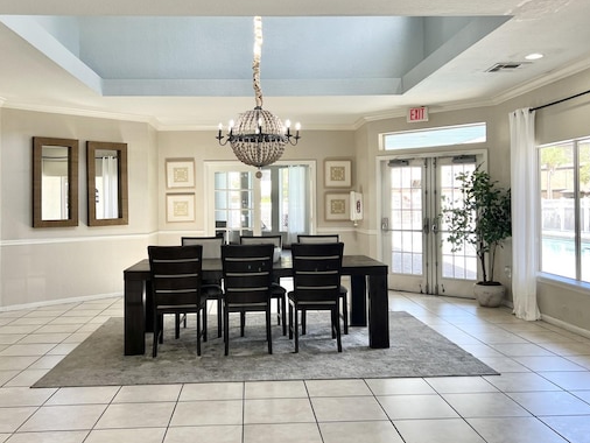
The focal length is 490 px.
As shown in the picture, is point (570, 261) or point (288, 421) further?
point (570, 261)

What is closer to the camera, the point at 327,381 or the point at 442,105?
the point at 327,381

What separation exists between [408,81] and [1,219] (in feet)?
17.6

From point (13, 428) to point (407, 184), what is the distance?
227 inches

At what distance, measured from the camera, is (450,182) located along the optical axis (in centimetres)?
691

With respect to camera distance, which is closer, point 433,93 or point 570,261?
point 570,261

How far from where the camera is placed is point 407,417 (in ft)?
10.2

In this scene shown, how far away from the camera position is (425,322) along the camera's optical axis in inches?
216

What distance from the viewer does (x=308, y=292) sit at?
14.3 ft

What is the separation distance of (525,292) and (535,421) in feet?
9.39

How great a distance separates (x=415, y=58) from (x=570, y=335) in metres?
3.70

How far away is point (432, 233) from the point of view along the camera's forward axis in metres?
7.08

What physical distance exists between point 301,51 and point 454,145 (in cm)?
245

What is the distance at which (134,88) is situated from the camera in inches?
235

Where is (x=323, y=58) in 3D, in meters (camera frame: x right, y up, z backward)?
(0.38, 2.16, -6.46)

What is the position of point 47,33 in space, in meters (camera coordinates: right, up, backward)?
(-2.20, 1.67, -4.19)

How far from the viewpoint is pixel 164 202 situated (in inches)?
321

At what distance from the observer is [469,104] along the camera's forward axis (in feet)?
21.7

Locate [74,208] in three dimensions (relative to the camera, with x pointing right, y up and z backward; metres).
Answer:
(-3.00, 0.18, -6.53)

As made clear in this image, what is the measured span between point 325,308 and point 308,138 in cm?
454

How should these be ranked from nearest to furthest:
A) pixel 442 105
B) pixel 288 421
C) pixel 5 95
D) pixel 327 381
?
1. pixel 288 421
2. pixel 327 381
3. pixel 5 95
4. pixel 442 105

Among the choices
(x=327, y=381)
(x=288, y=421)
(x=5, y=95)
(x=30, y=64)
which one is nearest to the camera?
(x=288, y=421)

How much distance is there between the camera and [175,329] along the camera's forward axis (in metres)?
4.96
